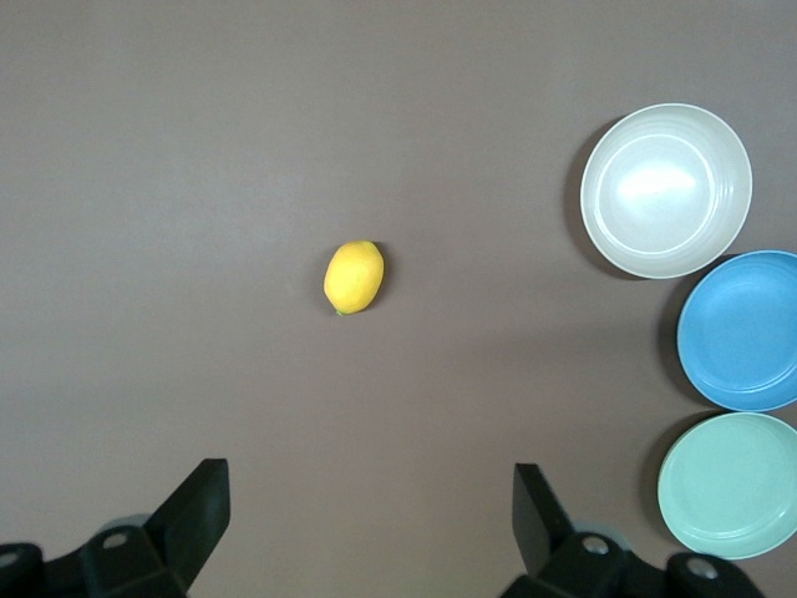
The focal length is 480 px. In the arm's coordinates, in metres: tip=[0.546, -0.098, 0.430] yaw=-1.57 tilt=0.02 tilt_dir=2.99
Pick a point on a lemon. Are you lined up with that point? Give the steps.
Lemon: at (355, 270)
Spot straight below the gripper: (395, 317)
Offset right in the picture ≈ -0.042 m
Offset up in the picture ≈ 0.060 m
Picture right, in the arm's axes = (cos(yaw), sin(yaw)) = (cos(-1.57), sin(-1.57)) = (0.001, -1.000)
Picture up, in the arm's axes = (-sin(yaw), cos(yaw)) = (1.000, 0.001)
Move = offset right * picture right + offset up * picture up = -0.042 * (0.001, -1.000) + 0.060 * (1.000, 0.001) = (0.060, 0.042) m
Target = tip + move = (0.546, -0.098) + (0.060, 0.042) = (0.606, -0.056) m
Length of the move = sqrt(0.060^2 + 0.042^2) = 0.073 m
Lined up (within 0.02 m)? 0.073 >= 0.02, so no
